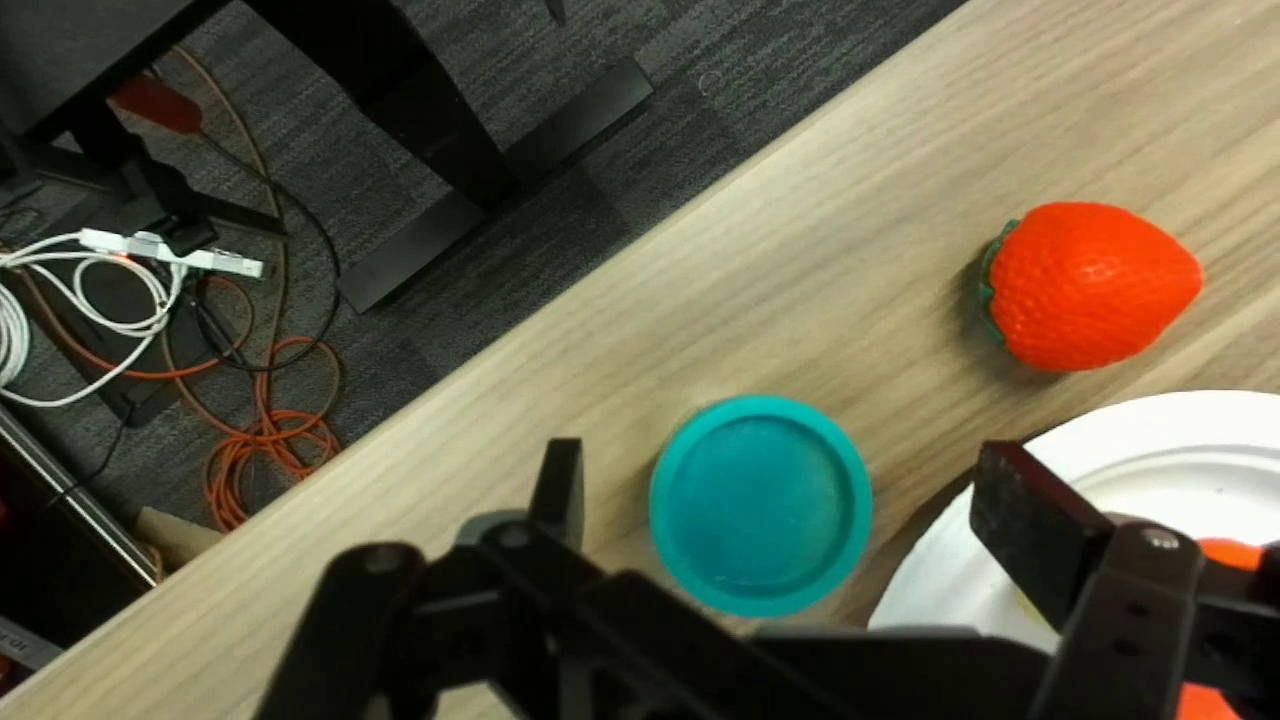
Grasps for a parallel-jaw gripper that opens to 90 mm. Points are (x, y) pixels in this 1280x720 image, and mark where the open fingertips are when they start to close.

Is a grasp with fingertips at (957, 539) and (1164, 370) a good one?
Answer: No

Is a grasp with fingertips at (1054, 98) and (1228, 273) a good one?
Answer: No

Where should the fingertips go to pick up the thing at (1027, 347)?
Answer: [[1039, 167], [1053, 407]]

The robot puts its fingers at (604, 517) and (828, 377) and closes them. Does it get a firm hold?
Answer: Yes

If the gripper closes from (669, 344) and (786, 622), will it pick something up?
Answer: Yes

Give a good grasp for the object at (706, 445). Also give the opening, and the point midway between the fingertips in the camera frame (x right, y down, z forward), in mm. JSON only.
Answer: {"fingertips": [[632, 568], [845, 393]], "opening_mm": 74, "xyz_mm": [26, 31, 197]}

